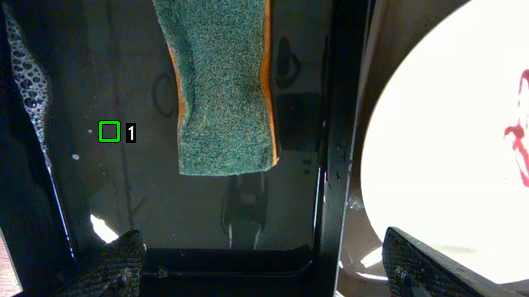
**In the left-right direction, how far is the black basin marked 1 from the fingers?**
9.6 cm to the left

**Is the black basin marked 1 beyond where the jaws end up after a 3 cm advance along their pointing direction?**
Yes

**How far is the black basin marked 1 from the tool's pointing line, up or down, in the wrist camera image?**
0.9 cm up

